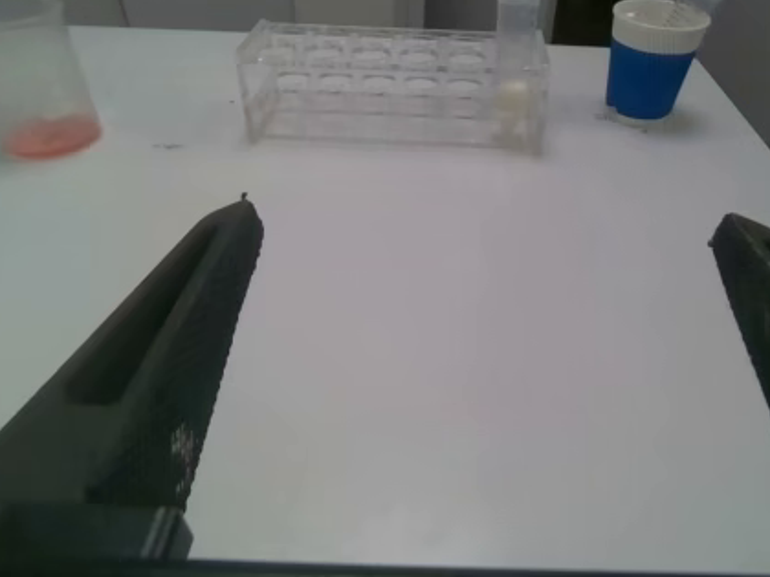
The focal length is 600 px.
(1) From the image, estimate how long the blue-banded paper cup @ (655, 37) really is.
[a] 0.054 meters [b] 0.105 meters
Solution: b
